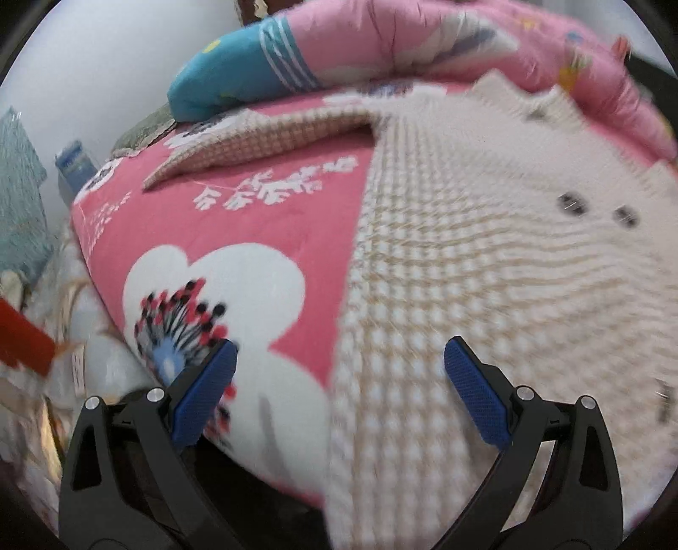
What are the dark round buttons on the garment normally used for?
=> Buttons are normally used to fasten clothing or decorate it.
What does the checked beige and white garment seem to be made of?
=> It seems to be made of a soft woven or knitted fabric.
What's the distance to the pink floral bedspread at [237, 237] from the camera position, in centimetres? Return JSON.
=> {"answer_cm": 20.0}
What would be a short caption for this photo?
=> Checked garment laid over pink floral bedding
